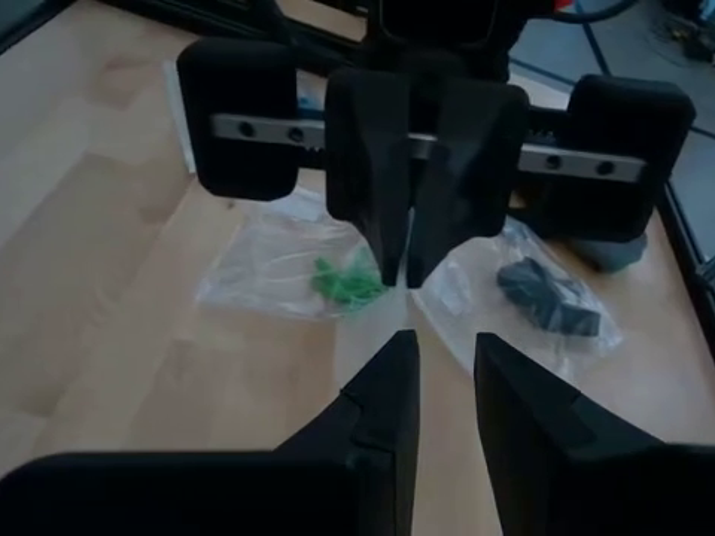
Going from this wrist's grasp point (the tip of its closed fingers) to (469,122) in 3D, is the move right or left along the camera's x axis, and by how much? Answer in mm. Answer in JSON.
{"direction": "right", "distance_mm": 19}

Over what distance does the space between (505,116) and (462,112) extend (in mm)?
15

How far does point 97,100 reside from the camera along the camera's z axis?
0.452 metres

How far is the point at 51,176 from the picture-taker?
1.272 ft

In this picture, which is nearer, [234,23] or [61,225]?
[61,225]

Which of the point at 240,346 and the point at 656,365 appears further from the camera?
the point at 656,365

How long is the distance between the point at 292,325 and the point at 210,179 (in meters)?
0.167

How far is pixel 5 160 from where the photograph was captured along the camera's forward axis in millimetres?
387

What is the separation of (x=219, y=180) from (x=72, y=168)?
25.0 centimetres

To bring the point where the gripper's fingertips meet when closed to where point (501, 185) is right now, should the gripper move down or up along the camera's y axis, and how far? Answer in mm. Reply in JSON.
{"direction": "up", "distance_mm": 50}

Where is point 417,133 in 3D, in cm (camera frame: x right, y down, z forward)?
(2.4, -5.2, 18.7)

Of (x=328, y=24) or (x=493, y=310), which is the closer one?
(x=493, y=310)

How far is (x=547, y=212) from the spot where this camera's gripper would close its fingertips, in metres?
0.124

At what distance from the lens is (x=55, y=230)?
1.181 feet

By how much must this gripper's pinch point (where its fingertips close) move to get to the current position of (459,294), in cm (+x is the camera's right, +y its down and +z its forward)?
(6.9, 0.4, 30.4)

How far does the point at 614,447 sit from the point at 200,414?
0.288 meters

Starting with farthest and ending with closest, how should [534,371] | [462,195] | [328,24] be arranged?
1. [328,24]
2. [462,195]
3. [534,371]

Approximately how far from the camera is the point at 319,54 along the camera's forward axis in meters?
0.558

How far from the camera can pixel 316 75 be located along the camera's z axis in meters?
0.567

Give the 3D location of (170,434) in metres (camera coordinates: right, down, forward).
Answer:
(-0.110, 0.098, 0.294)

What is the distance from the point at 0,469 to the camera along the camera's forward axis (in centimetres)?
26.5

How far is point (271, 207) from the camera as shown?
0.419 m

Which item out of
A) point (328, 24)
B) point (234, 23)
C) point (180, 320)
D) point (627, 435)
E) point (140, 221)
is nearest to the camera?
point (627, 435)

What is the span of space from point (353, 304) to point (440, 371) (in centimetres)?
8.3

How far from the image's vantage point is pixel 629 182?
182 millimetres

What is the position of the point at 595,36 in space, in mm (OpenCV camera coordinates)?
(1551, -1512, 3029)

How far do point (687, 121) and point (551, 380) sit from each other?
0.140m
